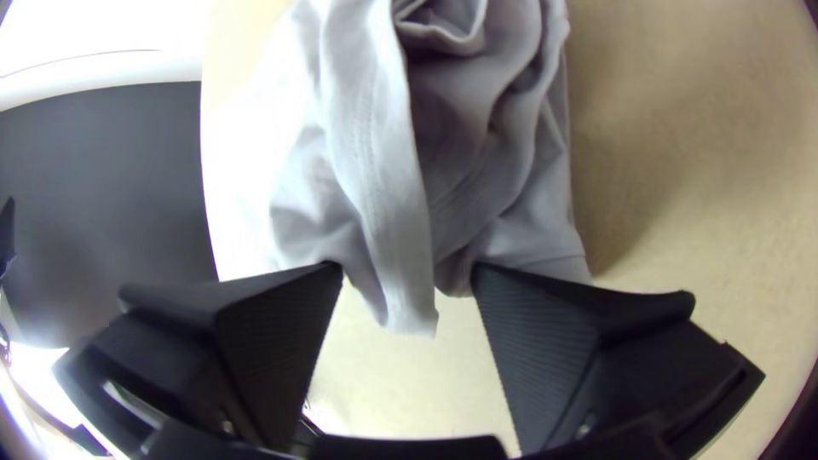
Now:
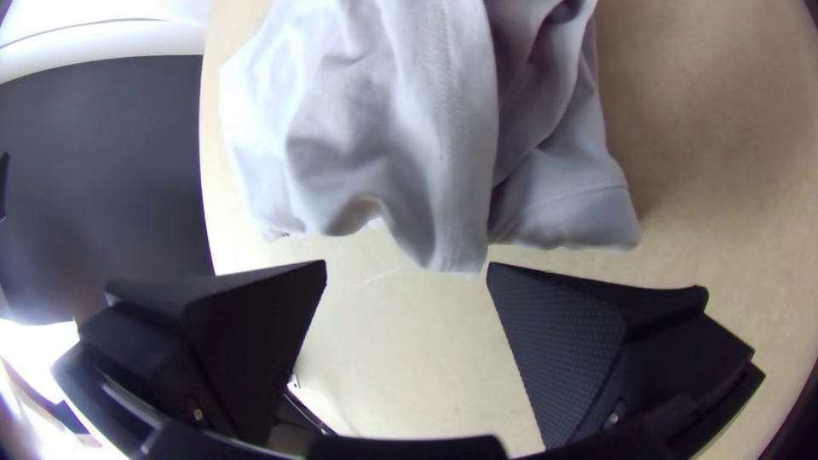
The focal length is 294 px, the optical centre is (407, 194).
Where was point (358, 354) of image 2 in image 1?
[362, 381]
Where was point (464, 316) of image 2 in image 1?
[452, 352]
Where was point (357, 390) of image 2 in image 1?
[363, 413]
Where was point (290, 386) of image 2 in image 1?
[303, 408]
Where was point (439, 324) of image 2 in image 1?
[430, 358]
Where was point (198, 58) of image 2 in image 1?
[200, 85]
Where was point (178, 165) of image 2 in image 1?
[185, 192]
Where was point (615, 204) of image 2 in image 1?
[579, 265]
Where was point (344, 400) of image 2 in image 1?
[353, 422]
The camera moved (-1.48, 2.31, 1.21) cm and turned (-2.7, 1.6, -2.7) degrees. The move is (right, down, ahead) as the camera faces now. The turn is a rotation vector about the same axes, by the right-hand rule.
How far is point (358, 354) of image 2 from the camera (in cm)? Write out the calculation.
Same point in image 1: (362, 381)
Lens distortion: too large to triangulate
Depth ≈ 24.6 cm
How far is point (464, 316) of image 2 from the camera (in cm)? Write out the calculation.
Same point in image 1: (452, 352)
Lens distortion: too large to triangulate
Depth ≈ 16.8 cm
